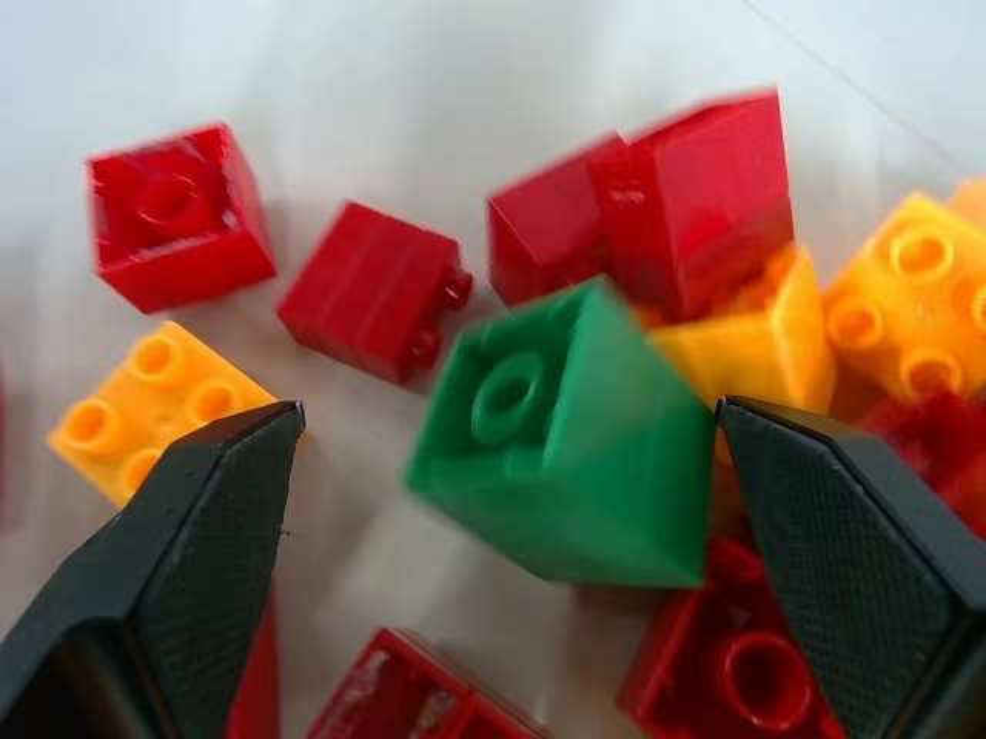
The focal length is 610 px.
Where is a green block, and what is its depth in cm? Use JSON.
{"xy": [561, 431], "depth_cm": 7.8}
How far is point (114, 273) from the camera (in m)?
0.12
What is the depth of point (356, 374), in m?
0.14
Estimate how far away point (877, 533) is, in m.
0.07
